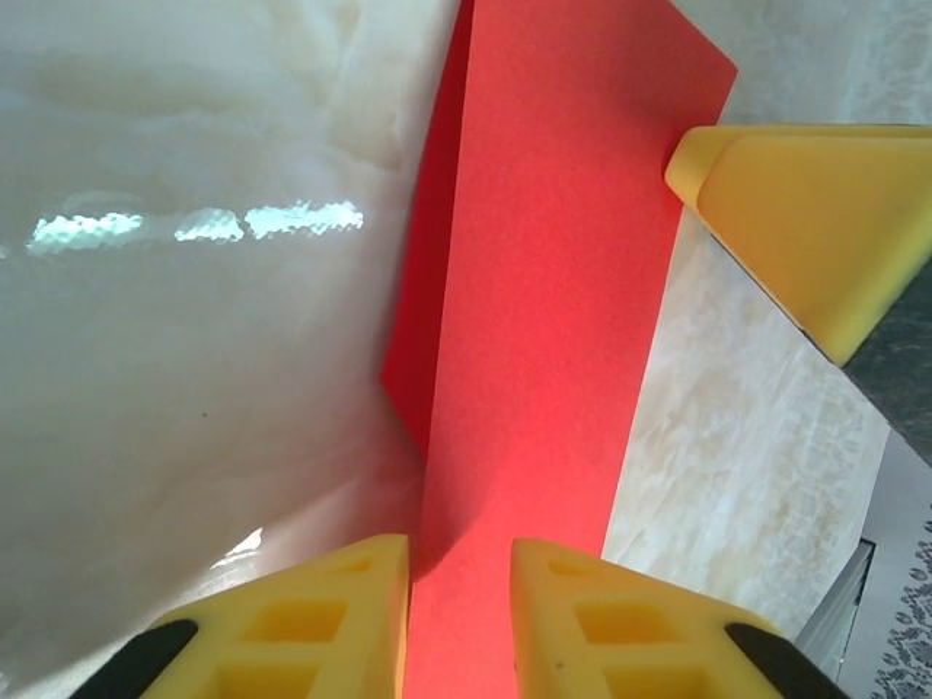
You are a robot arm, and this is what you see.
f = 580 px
Relative to the gripper, is the red paper @ (516,363) on the left? (yes/no)
no

From the hand camera, give the red paper @ (516,363)'s vertical offset from the gripper centerline. Tell me briefly.
0.014 meters up in the tool frame.

how far do the fingers have to go forward to get to the red paper @ (516,363)
Tell me briefly.
Roughly 0.044 meters ahead of the tips.

